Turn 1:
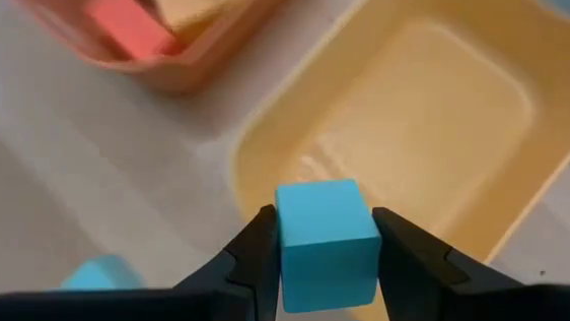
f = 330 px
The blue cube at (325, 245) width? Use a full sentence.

The blue cube at (325, 245) is roughly 2.8 centimetres across.

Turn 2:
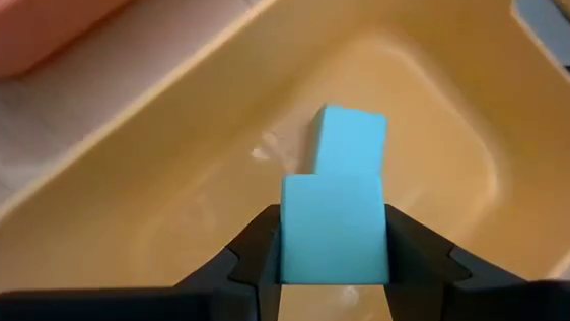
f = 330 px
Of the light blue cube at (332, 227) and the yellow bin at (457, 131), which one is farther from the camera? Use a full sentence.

Of the yellow bin at (457, 131) and the light blue cube at (332, 227), the more distant from the viewpoint is the yellow bin.

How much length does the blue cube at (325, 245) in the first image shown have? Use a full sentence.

The overall length of the blue cube at (325, 245) in the first image shown works out to 3.9 centimetres.

